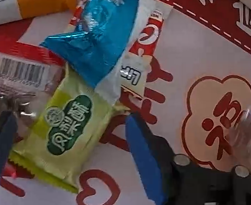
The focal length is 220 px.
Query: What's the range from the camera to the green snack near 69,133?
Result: about 12.0 cm
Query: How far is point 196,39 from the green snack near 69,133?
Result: about 12.0 cm
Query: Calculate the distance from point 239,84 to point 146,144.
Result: about 12.1 cm
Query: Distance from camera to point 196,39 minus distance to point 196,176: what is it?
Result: about 8.6 cm
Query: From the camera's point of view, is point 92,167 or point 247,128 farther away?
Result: point 247,128
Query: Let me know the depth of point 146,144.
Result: about 9.8 cm
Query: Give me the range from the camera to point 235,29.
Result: about 17.9 cm
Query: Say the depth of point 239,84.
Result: about 17.2 cm
